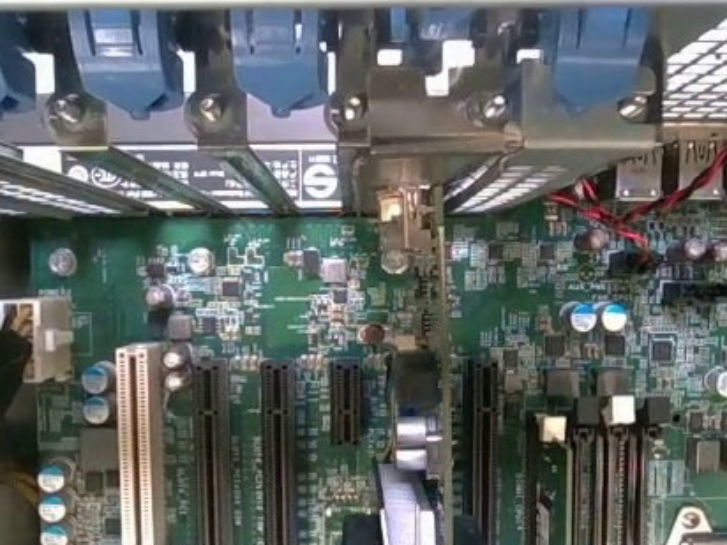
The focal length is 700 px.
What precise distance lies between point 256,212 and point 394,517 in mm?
106

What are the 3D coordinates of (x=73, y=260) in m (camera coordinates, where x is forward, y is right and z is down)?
(0.209, -0.087, -0.004)

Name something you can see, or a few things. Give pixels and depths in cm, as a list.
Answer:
- motherboard (572, 351): 21.3 cm

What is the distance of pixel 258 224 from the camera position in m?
0.21

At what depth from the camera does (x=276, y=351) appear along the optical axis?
0.690 feet

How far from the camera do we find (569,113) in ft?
0.33

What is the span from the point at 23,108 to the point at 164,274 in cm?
11.5

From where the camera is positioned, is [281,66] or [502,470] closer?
[281,66]

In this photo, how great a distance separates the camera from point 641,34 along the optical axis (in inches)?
3.45

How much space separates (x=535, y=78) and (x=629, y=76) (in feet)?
0.04

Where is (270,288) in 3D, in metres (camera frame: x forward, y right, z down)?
(0.210, -0.028, 0.005)

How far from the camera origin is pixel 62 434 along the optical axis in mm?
207

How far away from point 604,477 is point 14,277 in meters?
0.19

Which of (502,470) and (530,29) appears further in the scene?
(502,470)

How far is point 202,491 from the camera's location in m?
0.21

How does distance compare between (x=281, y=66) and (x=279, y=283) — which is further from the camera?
(x=279, y=283)

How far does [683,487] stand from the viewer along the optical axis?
21.2cm

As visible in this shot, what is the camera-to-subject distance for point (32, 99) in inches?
3.79
